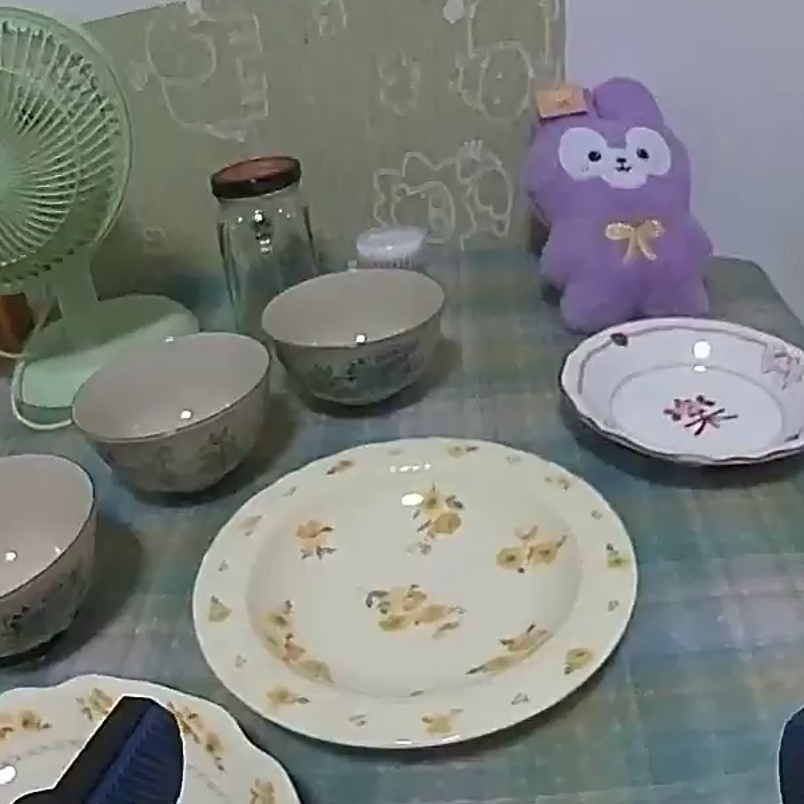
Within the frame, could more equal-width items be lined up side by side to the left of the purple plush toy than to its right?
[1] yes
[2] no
[1] yes
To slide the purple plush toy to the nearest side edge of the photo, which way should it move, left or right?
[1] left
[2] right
[2] right
